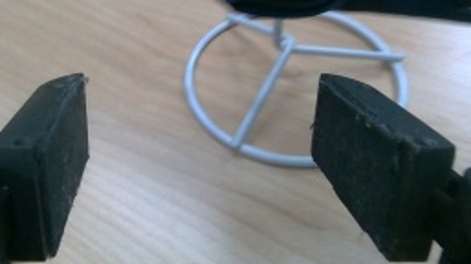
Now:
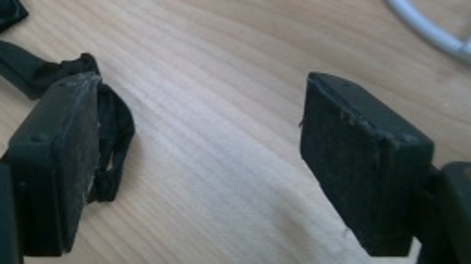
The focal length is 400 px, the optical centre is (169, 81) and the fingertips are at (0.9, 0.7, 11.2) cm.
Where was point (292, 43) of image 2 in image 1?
[132, 150]
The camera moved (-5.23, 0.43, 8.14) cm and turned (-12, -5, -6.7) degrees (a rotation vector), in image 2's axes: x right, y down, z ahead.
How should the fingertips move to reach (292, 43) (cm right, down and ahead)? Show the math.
Same point in image 1: (132, 150)
Lens distortion: small
With the camera's turn undone = (132, 150) rotated by (12, 5, 6.7) degrees = (165, 63)
Shift in x = 165 - 292 = -127 px
Pixels from centre = 165 - 169 = -4 px
Depth = (focal length * move right - pixels from centre * move ahead) / shift = (400 * (-5.23) - (-4) * 8.14) / (-127) = (-2092 - (-32.56)) / (-127) = -2059.44 / (-127) = 16.2 cm
Right of the camera = (x - centre x) * depth / focal length = (292 - 169) * 16.2 / 400 = 5.0 cm
Down from the camera = (y - centre y) * depth / focal length = (43 - 81) * 16.2 / 400 = -1.5 cm
Offset = (right, down, depth) - fingertips = (5.0, -1.5, 16.2) - (0.9, 0.7, 11.2) = (4.1, -2.2, 5.0) cm
Would closing now pinch that exact spot? no
